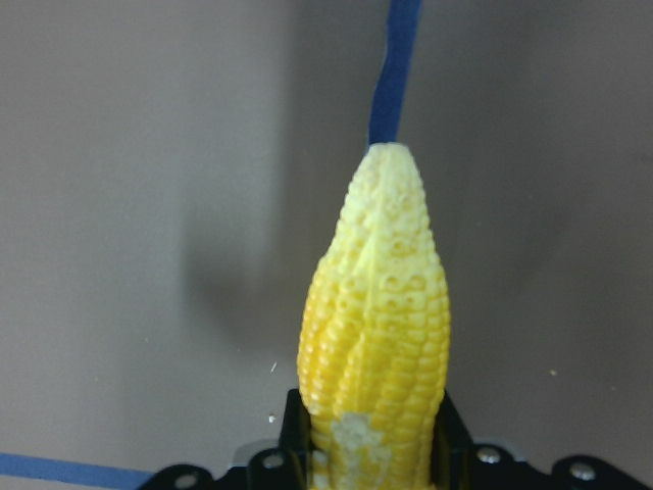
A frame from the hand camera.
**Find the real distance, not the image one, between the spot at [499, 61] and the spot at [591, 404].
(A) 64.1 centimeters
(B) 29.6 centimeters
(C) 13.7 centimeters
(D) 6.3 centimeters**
(C)

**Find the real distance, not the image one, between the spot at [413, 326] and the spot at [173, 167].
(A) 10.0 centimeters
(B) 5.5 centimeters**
(A)

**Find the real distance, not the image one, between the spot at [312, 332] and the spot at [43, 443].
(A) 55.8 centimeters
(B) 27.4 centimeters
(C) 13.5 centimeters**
(C)

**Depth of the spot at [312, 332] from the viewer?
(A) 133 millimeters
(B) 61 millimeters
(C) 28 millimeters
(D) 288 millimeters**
(A)

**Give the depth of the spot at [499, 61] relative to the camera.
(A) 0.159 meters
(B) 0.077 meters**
(A)

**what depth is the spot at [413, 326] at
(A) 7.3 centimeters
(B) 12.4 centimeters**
(B)

